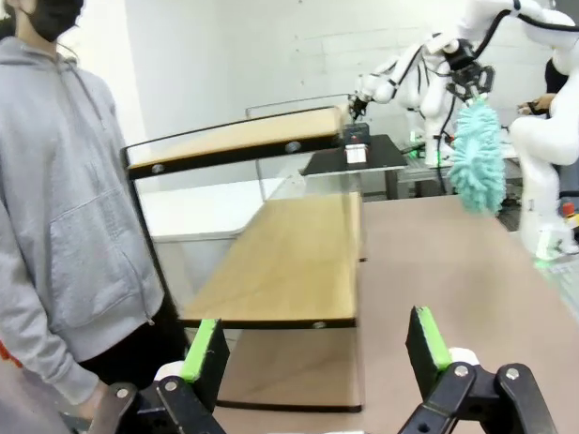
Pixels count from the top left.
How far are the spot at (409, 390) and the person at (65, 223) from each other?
572 mm
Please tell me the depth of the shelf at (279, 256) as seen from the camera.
467 mm
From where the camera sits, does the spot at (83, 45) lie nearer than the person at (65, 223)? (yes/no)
No
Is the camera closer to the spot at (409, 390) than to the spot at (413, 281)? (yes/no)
Yes
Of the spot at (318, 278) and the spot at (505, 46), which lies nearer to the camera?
The spot at (318, 278)
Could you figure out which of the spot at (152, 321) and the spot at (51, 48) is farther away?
The spot at (152, 321)
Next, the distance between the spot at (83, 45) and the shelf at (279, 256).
1555 mm
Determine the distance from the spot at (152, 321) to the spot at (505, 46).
3928 mm
